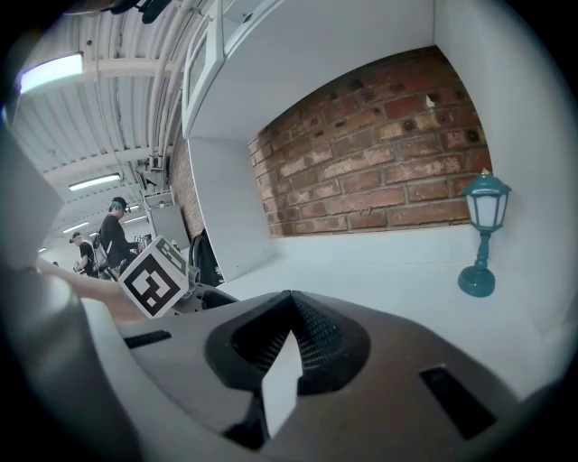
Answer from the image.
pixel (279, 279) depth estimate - 392 mm
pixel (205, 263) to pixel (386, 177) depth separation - 429 mm
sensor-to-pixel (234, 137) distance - 468 mm
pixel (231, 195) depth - 468 mm
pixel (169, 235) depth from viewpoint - 1968 mm
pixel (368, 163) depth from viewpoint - 347 mm
